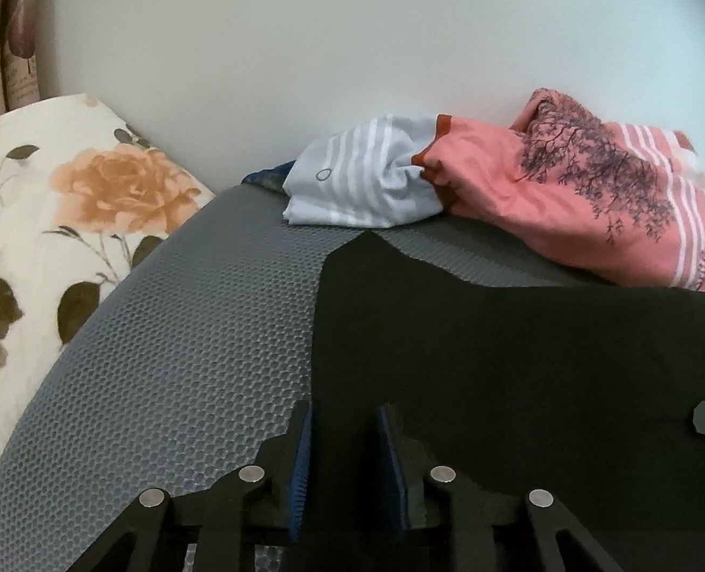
Does the point at [180, 222] sit beyond the 14 cm mark from the camera? (Y/N)

Y

How far is the point at [466, 354] from where the picture was taken in centimeters? Reply in plain English.

The point at [466, 354] is at a depth of 15.9 cm.

Find the distance between the point at [105, 275] and the camera. Give it in centimeters. Reply in plain English.

From the lens, the point at [105, 275] is about 21.9 cm away.

Which object, the point at [70, 399] or the point at [324, 198], has more distance to the camera? Reply in plain English.

Measured from the camera, the farther of the point at [70, 399] and the point at [324, 198] is the point at [324, 198].

